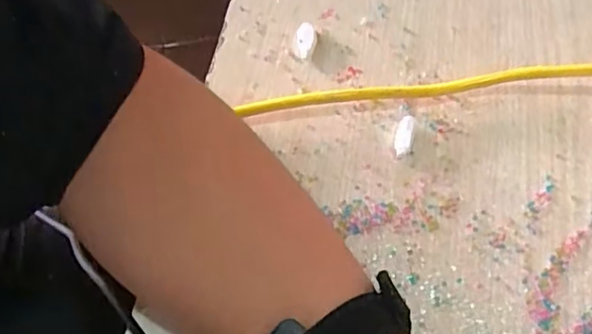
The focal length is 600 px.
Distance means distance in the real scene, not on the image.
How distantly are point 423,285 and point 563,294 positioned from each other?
2.87 inches

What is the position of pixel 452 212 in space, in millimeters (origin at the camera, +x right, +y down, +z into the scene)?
(88, 26, 336)

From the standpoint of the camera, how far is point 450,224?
334 mm

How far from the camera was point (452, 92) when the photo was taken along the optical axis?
14.45 inches

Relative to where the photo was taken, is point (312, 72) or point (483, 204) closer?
point (483, 204)

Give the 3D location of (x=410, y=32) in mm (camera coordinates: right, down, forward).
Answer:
(75, -88, 395)

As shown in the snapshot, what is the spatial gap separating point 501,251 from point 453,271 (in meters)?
0.03

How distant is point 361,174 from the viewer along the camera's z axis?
346mm

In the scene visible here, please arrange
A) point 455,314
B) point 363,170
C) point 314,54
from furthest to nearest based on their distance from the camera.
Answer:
point 314,54 > point 363,170 > point 455,314

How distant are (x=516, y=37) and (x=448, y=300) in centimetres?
18.5

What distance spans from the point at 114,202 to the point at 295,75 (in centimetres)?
15.6

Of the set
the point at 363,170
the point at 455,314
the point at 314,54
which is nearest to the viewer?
the point at 455,314

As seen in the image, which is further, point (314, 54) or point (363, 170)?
point (314, 54)

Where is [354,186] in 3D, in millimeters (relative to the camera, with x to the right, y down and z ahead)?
(33, 11, 342)

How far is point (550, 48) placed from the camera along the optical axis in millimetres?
389

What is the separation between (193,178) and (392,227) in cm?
12.3

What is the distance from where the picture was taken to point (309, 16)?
0.40 metres

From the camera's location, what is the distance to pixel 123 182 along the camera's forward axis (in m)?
0.26

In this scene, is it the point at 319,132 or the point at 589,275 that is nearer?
the point at 589,275

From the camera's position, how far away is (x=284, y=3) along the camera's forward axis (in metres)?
0.40

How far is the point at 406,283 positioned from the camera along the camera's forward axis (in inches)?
12.49

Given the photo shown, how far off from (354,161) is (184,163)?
0.12 m

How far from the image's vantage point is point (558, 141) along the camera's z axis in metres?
0.36
